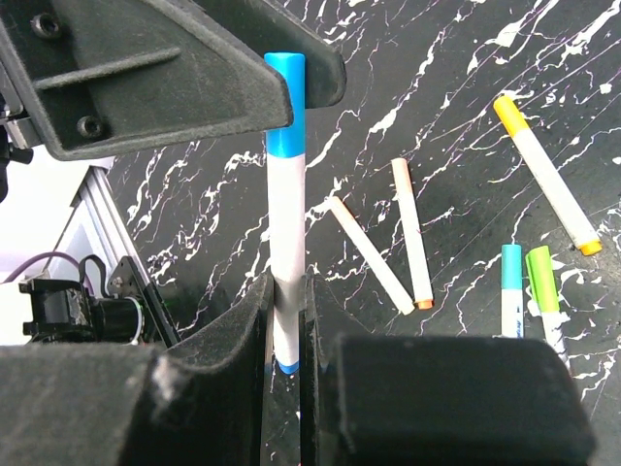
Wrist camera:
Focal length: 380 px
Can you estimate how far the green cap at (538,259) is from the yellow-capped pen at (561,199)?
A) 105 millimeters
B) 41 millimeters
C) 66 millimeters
B
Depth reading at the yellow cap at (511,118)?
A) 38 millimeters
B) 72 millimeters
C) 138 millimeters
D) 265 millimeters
D
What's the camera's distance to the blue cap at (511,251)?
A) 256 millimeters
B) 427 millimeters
A
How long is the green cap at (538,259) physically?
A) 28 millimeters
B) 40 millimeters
B
